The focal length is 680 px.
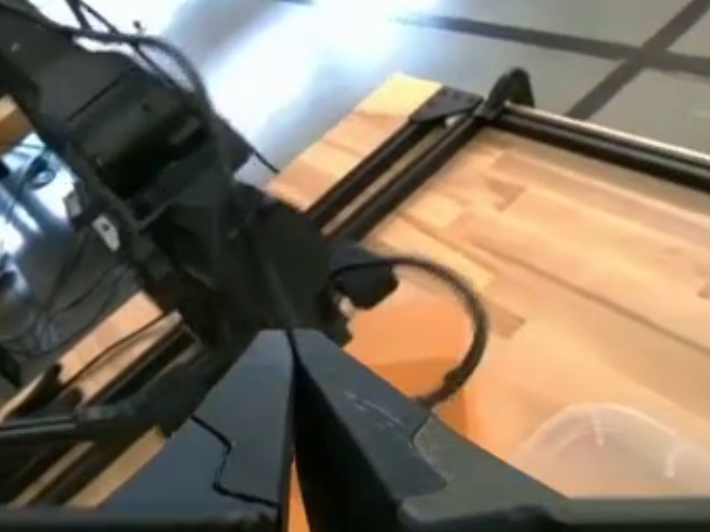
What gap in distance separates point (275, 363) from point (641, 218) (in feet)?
1.98

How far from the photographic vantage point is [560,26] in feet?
7.90

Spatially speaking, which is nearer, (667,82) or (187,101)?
(187,101)

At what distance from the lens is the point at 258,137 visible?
264.2 centimetres

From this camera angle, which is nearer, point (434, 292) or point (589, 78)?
point (434, 292)

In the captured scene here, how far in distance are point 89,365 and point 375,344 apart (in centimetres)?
33.8

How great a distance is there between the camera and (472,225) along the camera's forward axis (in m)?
0.70

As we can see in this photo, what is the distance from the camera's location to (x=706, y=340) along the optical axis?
54.2 centimetres

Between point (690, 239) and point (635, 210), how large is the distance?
0.05 m

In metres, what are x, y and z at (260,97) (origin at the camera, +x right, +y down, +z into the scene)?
(-0.403, -0.713, 2.841)

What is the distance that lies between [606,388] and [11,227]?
9.327 ft

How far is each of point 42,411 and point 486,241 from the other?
0.49 metres

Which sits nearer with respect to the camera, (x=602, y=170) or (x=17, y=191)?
(x=602, y=170)

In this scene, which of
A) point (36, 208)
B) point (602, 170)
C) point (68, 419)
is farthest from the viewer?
point (36, 208)

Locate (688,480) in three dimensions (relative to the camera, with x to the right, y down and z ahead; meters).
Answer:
(0.149, 0.098, 0.343)

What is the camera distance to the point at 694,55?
2081 mm

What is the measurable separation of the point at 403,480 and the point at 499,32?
8.685 ft

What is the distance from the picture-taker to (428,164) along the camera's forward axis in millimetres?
762

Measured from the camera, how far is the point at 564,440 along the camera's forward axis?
0.37 metres

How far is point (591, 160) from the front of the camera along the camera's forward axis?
70.2 cm

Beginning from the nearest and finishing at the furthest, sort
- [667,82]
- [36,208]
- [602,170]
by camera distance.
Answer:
[602,170] → [667,82] → [36,208]

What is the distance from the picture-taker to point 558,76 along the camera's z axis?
7.317 ft

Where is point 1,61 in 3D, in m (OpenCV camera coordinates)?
(-0.227, -0.132, 0.404)
